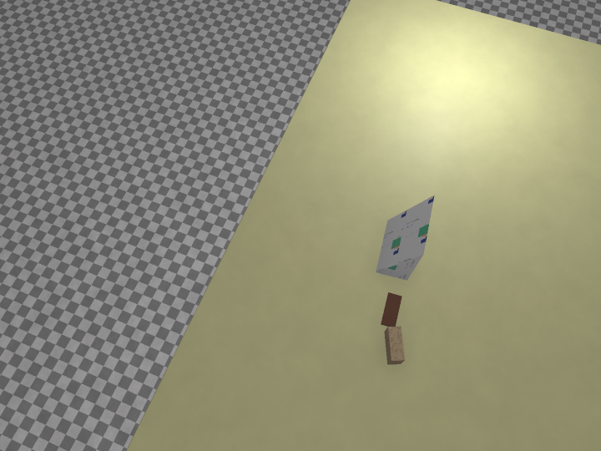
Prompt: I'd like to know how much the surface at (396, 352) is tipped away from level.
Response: About 0°

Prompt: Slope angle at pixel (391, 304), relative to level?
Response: About 0°

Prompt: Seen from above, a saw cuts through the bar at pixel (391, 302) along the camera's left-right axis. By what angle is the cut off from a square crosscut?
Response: About 18°

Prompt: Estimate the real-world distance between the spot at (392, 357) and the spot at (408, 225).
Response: About 28.6 centimetres

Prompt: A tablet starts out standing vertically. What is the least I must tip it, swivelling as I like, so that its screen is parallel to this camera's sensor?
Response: About 66°

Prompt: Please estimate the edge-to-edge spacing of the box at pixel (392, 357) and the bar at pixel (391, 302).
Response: About 0.7 centimetres

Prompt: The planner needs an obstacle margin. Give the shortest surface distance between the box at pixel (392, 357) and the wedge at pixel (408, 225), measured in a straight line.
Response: About 12.3 centimetres

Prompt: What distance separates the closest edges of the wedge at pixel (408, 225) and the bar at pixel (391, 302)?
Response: About 4.1 centimetres

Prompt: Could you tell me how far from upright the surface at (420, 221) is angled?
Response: About 24°

